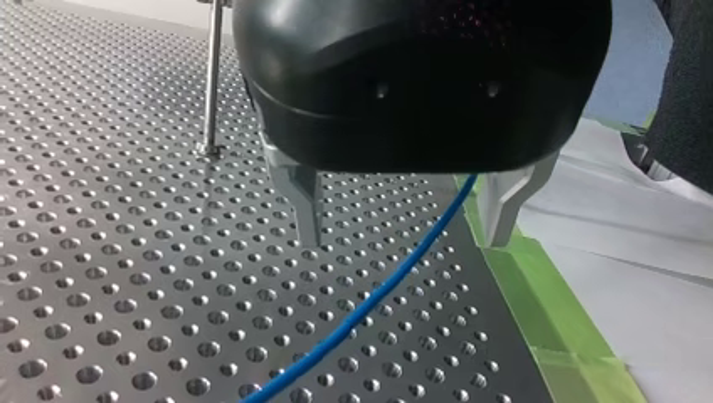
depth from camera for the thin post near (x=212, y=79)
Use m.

Roughly 0.355 m from the viewpoint.

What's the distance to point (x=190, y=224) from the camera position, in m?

Around 0.293 m.

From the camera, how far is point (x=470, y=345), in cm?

Somewhere near 25.5 cm.

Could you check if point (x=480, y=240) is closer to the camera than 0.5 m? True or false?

True

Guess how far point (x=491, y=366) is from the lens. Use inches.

Approximately 9.7 in.

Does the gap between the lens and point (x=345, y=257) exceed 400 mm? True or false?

False

